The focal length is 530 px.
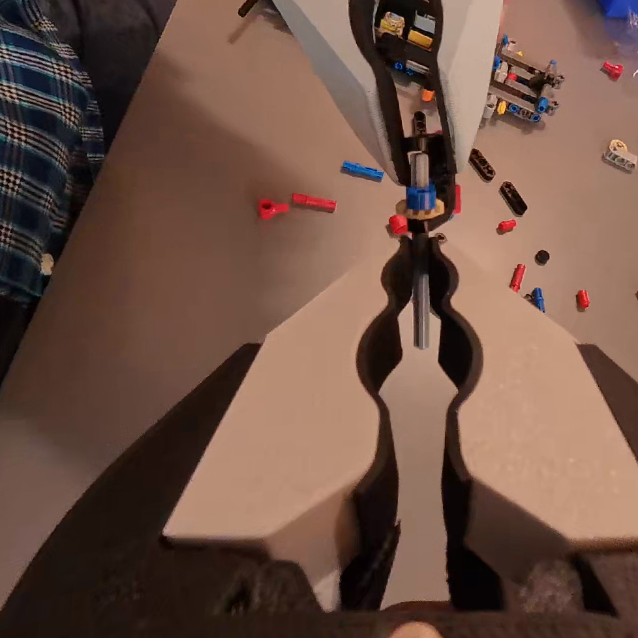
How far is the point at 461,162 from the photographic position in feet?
0.43

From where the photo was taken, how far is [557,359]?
0.09 meters

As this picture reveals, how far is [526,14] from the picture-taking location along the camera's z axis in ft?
1.24

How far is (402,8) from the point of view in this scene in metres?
0.33

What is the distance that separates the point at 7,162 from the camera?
217 millimetres

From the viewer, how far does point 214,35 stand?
333mm

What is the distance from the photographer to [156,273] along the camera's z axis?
0.27 metres

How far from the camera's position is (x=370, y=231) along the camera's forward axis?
286 millimetres

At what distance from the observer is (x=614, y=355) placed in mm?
267
